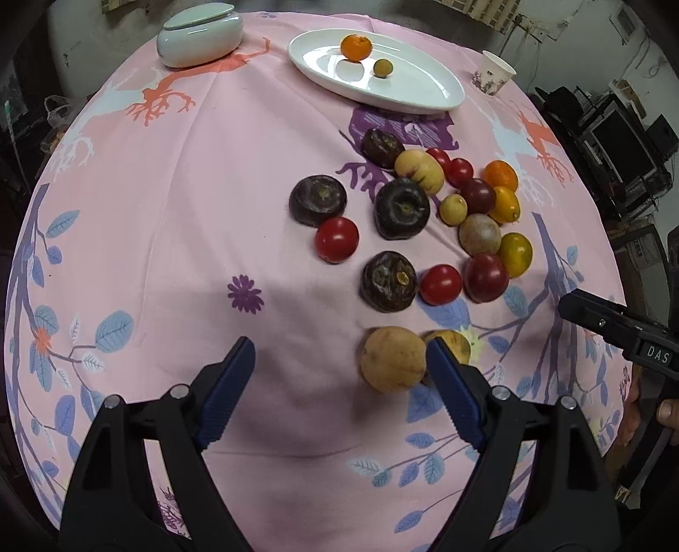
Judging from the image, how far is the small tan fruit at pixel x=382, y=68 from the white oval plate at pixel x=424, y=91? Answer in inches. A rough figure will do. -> 3 inches
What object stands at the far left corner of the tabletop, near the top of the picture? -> A pale lidded pot
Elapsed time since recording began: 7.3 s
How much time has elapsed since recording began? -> 7.3 seconds have elapsed since recording began.
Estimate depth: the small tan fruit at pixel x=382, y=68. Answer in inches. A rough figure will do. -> 11 inches
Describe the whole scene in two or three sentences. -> A table covered with a pink cloth printed with leaves, branches and antlers holds a scattered group of round fruits in red, orange, yellow, tan and dark purple. Toward the back are a white dish with a couple of fruits on it, a lidded pot and a small cup. The dark jaws of a gripper reach in from the bottom of the view.
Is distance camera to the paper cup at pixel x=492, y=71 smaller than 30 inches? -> yes
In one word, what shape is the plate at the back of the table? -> Oval
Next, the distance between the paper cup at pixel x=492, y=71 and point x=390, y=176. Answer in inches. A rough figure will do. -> 14 inches
